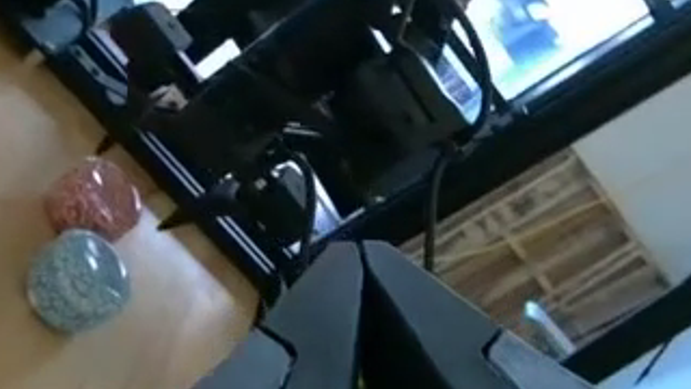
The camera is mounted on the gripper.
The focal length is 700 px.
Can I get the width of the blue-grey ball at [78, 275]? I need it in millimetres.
approx. 61 millimetres

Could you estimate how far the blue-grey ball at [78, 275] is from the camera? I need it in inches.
approx. 17.0 inches

